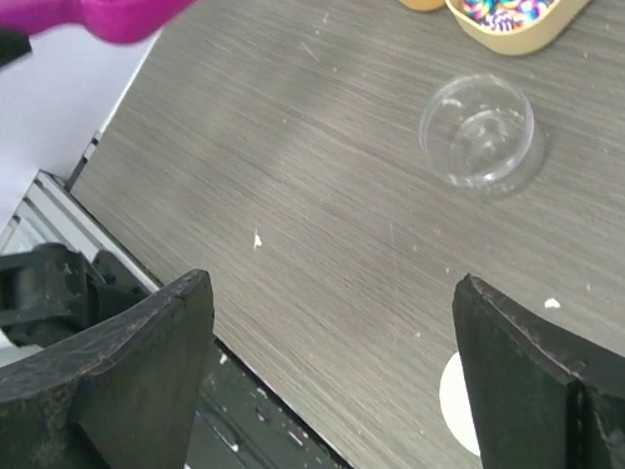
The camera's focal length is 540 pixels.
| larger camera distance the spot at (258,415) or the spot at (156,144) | The spot at (156,144) |
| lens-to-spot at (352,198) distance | 491 millimeters |
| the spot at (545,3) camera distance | 422 millimeters |
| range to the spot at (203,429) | 511 millimeters |
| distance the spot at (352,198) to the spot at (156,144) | 292 millimeters |
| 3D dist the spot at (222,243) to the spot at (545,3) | 372 millimeters |
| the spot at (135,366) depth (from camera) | 96 millimeters |
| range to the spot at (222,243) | 563 millimeters |
